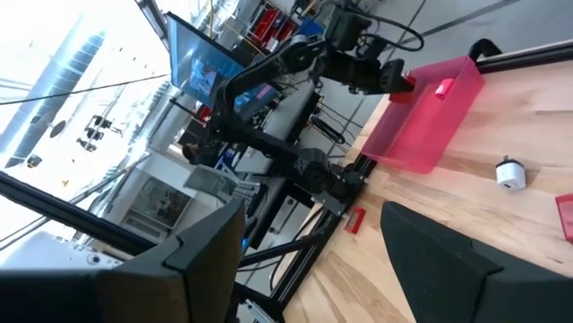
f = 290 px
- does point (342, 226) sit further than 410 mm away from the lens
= yes
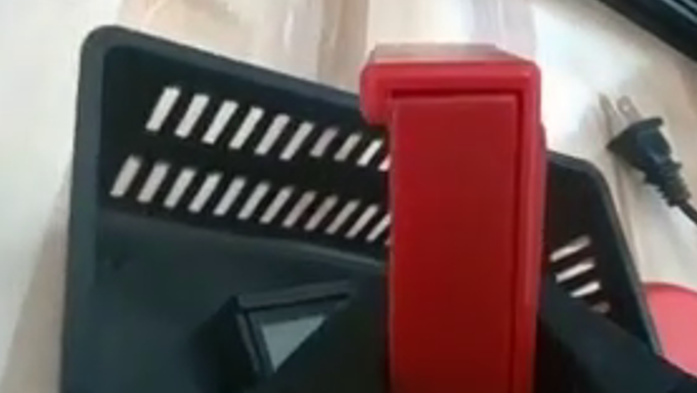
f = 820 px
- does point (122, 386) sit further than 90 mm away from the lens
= yes
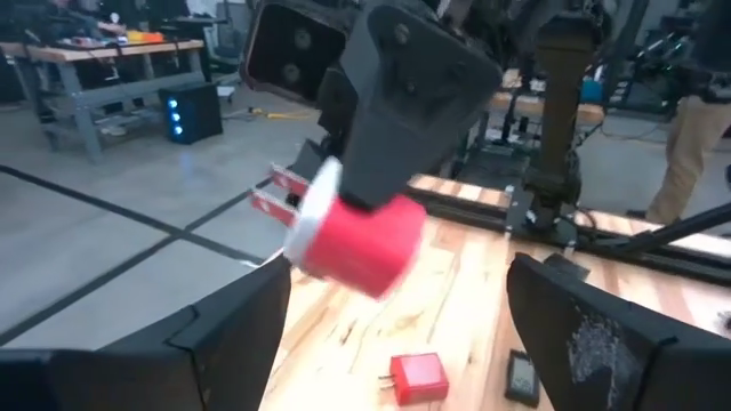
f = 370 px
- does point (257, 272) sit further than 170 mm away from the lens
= no
